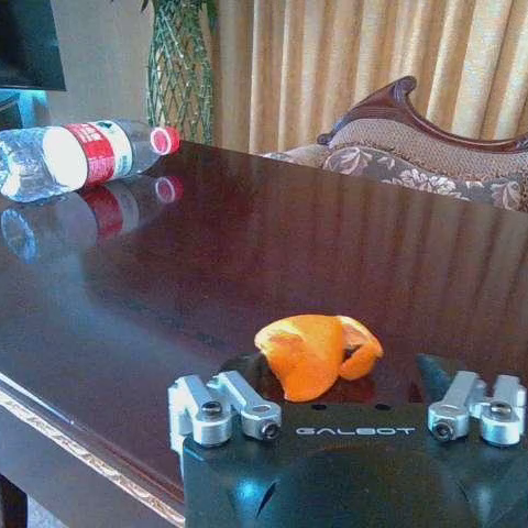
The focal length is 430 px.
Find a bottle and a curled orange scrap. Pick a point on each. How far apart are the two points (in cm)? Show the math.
Bottle: pixel (77, 156), depth ~ 40.5 cm
Curled orange scrap: pixel (316, 352), depth ~ 20.7 cm
Gap in the image plane ~ 27.0 cm
Depth gap = 40.5 - 20.7 = 19.8 cm
Distance = sqrt(gap in the image plane**2 + depth gap**2) = sqrt(27.0**2 + 19.8**2) = 33.5 cm
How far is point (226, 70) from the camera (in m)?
2.515
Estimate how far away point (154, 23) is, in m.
1.810
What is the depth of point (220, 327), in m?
0.254
